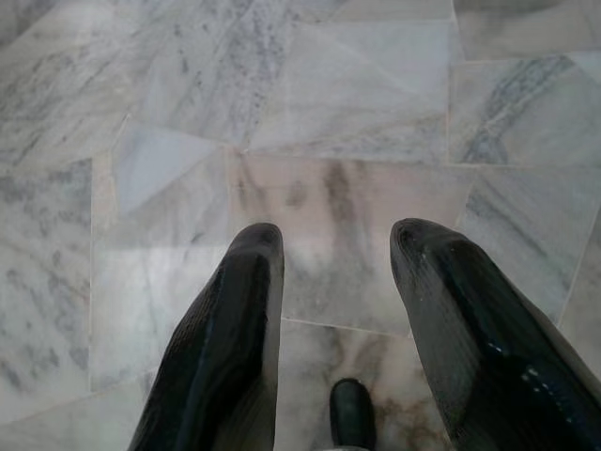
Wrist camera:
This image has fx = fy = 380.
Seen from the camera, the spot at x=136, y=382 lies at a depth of 731mm.
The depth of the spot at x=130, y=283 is 782mm.
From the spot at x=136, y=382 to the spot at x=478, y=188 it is 744mm.
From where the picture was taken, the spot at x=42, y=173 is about 901mm away.
